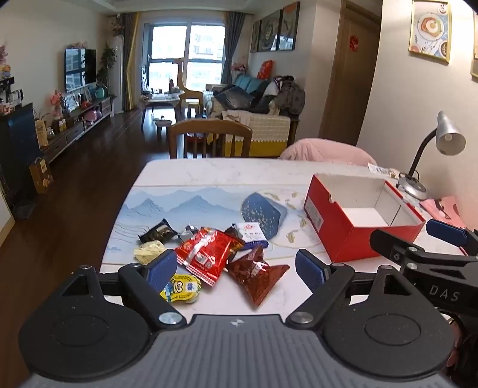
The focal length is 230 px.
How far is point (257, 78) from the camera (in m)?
3.164
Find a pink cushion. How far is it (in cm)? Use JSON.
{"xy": [314, 150], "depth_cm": 106.0}
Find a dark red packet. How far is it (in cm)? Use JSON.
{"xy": [257, 276], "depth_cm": 35.3}
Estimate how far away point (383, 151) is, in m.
1.177
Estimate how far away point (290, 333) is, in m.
0.053
